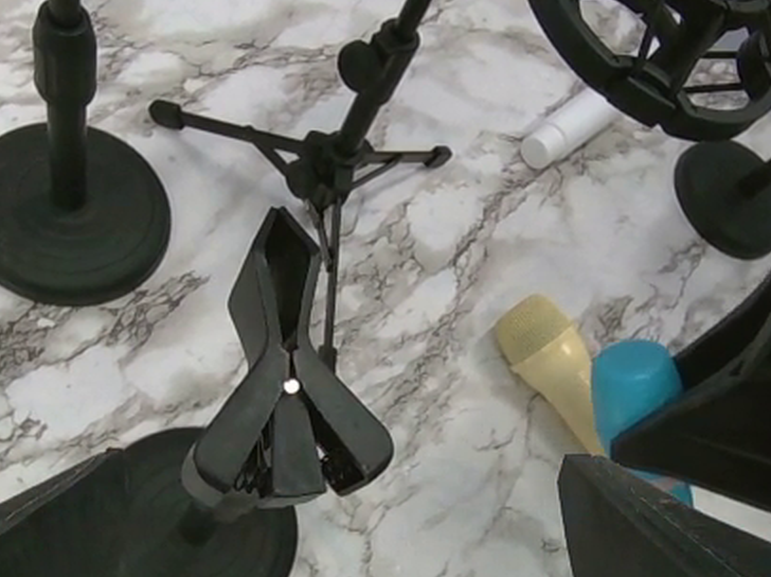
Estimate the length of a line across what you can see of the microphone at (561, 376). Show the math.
Actual size ≈ 3.9 cm
Edge pixels: (542, 394), (588, 352)
Apparent size = √((588 − 542)² + (394 − 352)²) = 62 px
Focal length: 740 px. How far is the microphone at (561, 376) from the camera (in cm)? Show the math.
Distance from the camera = focal length × actual size ÷ apparent size = 740 × 3.9 ÷ 62 = 46.5 cm
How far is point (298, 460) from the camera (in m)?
0.187
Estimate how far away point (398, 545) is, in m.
0.423
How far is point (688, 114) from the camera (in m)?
0.214
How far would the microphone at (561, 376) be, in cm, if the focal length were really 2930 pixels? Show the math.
Distance from the camera = focal length × actual size ÷ apparent size = 2930 × 3.9 ÷ 62 = 184.3 cm
